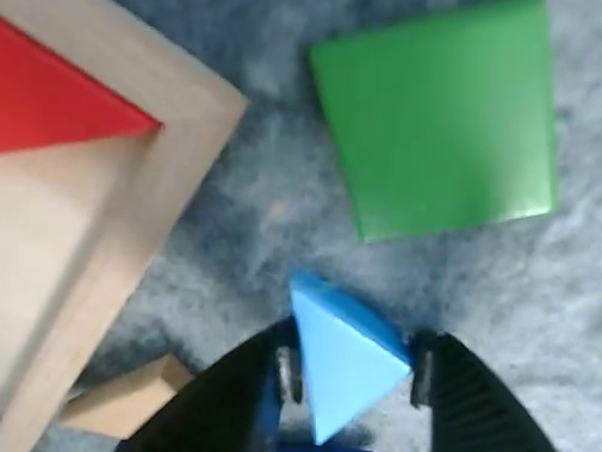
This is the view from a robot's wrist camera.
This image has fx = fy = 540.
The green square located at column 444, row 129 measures 35 millimeters across.
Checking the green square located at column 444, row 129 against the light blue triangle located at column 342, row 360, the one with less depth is the green square.
